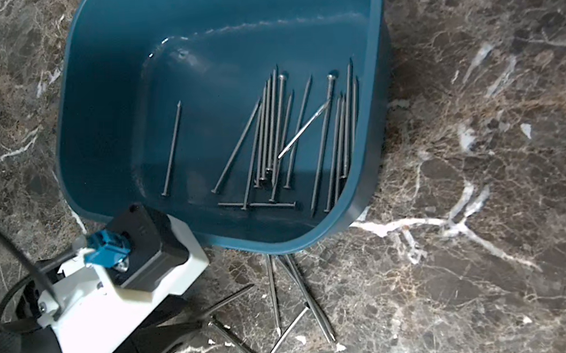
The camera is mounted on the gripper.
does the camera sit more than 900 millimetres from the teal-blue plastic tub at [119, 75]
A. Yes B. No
B.
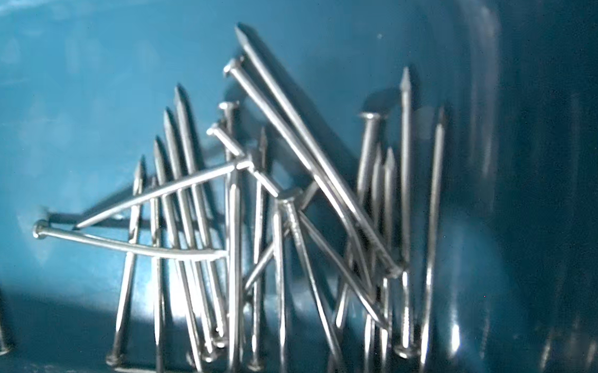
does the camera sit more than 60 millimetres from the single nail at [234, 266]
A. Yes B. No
A.
